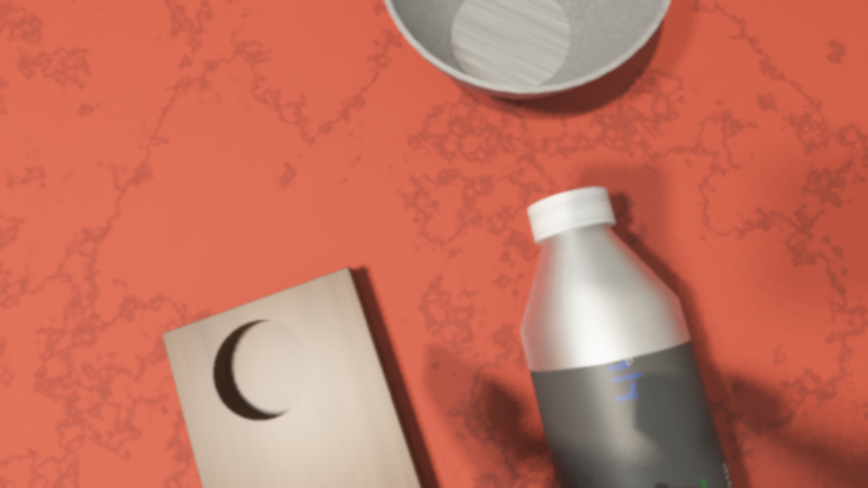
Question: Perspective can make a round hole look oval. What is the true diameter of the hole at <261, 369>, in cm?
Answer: 4 centimetres.

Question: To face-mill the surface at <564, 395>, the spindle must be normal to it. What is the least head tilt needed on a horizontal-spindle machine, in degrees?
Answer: 41 degrees.

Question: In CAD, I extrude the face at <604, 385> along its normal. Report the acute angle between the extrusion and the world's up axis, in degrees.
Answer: 22 degrees.

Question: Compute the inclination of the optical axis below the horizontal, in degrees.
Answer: 80 degrees.

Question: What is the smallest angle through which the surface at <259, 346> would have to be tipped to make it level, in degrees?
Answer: 0 degrees.

